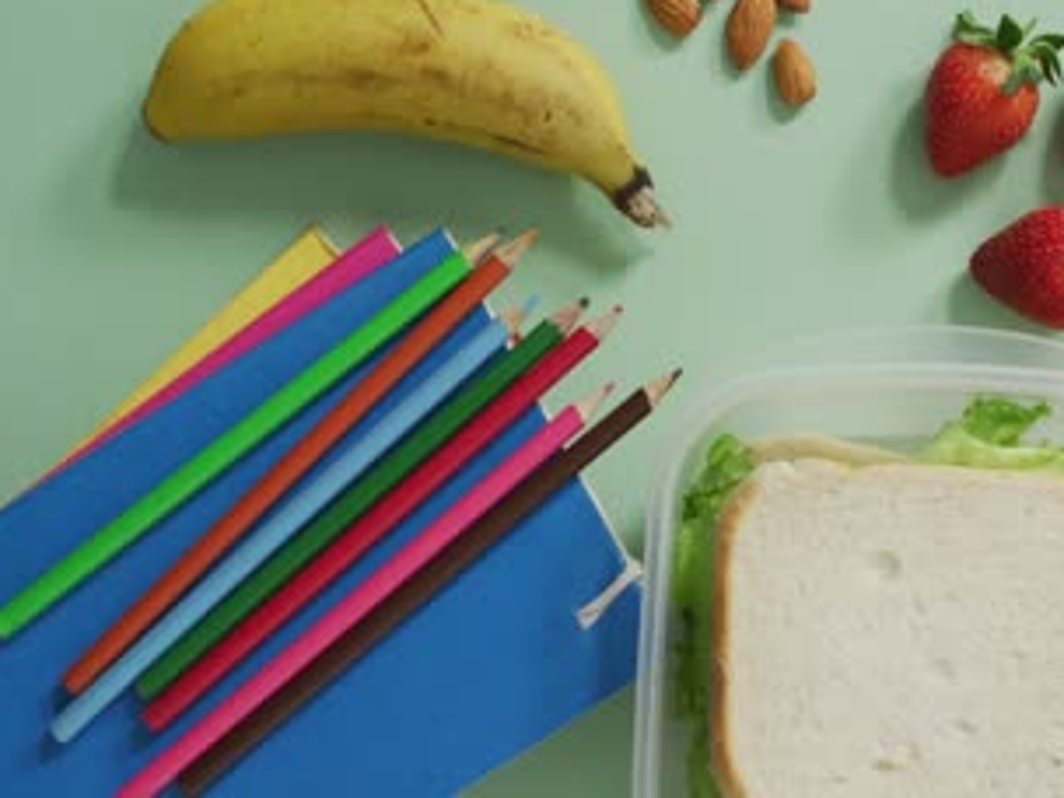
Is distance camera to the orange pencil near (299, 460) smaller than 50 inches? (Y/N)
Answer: Y.
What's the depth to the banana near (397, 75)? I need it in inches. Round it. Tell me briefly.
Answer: Roughly 32 inches.
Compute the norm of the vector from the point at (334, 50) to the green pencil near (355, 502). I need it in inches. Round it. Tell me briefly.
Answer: That's roughly 5 inches.
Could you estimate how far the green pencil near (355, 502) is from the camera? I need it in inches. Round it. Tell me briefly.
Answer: The depth is 31 inches.
